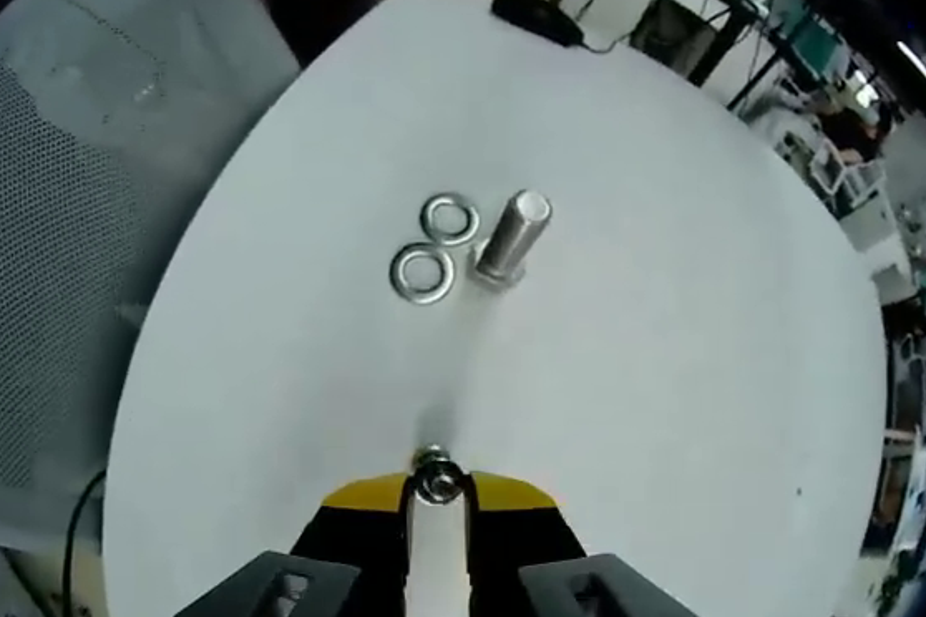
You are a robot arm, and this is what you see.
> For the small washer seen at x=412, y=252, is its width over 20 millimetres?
Yes.
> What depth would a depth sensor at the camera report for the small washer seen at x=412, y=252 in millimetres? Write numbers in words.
One hundred ninety-six millimetres.
